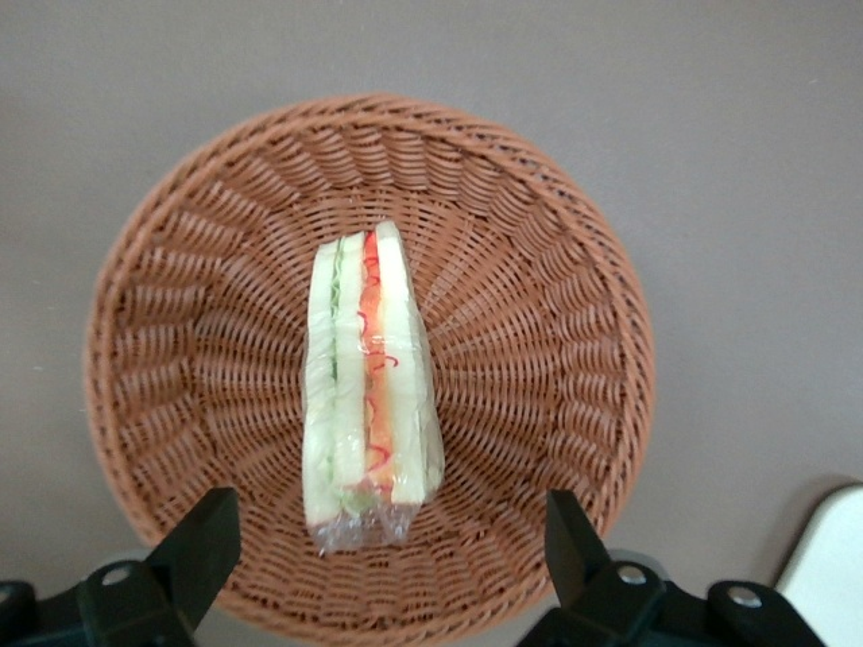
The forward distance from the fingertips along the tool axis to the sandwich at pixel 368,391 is six centimetres.
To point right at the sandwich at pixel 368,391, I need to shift one centimetre to the left and two centimetres up.
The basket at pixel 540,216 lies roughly sixteen centimetres from the fingertips.
